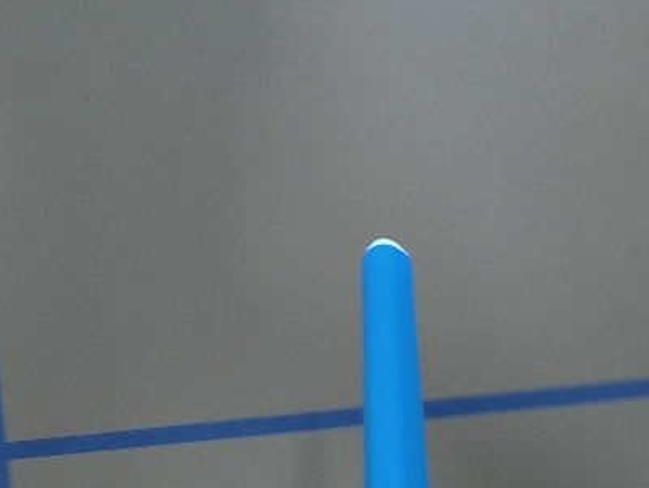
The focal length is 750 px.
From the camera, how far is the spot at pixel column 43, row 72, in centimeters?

38.9 cm.

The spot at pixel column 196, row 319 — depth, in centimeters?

37.5 cm.

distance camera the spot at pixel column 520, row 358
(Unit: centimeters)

36.8 cm.

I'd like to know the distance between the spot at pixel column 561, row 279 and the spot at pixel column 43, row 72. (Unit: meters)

0.281 m.

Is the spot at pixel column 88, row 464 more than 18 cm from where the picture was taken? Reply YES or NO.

YES.

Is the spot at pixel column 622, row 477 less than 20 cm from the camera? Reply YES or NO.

NO.

